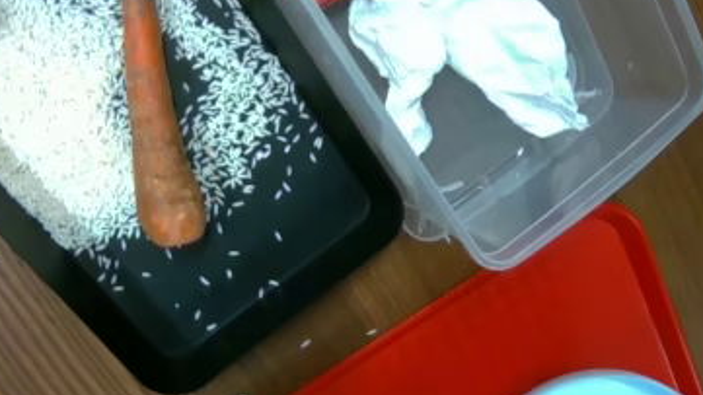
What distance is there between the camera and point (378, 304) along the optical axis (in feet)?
1.427

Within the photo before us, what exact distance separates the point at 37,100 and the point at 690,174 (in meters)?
0.462

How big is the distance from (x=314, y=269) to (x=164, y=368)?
111 mm

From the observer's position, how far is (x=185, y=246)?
0.394 meters

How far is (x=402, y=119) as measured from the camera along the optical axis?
0.402 metres

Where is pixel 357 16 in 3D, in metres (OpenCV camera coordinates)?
(0.005, -0.106, 0.381)

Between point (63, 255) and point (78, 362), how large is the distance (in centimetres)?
6.8

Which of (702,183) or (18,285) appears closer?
(18,285)

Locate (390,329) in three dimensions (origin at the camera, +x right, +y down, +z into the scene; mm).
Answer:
(28, 93, 438)

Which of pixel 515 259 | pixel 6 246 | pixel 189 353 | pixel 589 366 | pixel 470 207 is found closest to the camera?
pixel 515 259

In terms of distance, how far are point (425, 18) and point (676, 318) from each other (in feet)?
1.049

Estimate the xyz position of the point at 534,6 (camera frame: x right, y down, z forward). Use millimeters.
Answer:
(109, -113, 375)

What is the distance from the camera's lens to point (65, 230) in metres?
0.375

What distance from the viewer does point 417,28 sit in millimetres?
381

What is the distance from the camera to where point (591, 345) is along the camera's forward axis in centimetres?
48.4

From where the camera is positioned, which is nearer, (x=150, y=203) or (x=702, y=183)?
(x=150, y=203)

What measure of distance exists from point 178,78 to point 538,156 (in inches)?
9.48

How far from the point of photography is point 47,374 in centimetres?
38.6

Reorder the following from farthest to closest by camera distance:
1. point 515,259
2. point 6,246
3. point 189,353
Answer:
1. point 189,353
2. point 6,246
3. point 515,259

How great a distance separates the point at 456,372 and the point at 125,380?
0.740 feet

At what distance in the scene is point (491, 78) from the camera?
0.398 meters

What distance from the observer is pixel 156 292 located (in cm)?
39.3

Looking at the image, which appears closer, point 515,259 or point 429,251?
point 515,259
